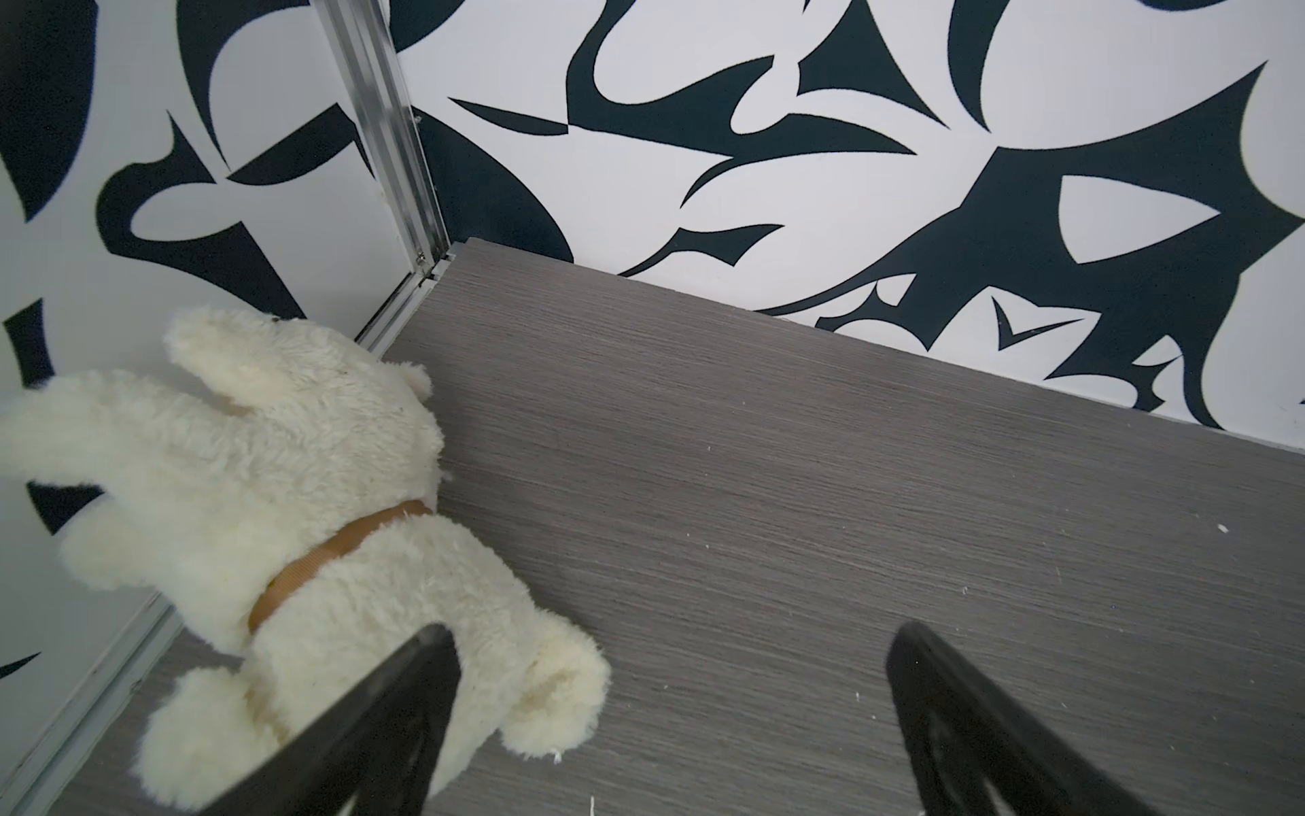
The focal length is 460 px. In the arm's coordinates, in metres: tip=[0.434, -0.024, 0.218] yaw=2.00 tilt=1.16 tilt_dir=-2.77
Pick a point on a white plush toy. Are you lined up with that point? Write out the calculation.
White plush toy: at (282, 494)
Spot straight below the gripper: (613, 740)
Gap right in the image ~ -0.156 m
Gap up in the image ~ 0.072 m
Image right, in the arm's axes = (cos(yaw), sin(yaw)) = (cos(2.00), sin(2.00)) = (-0.416, 0.909)
Image up, in the arm's axes = (-sin(yaw), cos(yaw)) = (-0.909, -0.416)
Move = gap right * image right + gap up * image up = -0.156 * (-0.416, 0.909) + 0.072 * (-0.909, -0.416) = (-0.001, -0.172) m
New position = tip + move = (0.434, -0.024) + (-0.001, -0.172) = (0.433, -0.196) m
Length of the move = sqrt((-0.001)**2 + (-0.172)**2) = 0.172 m
Lined up (within 0.02 m)? 0.172 >= 0.02, so no
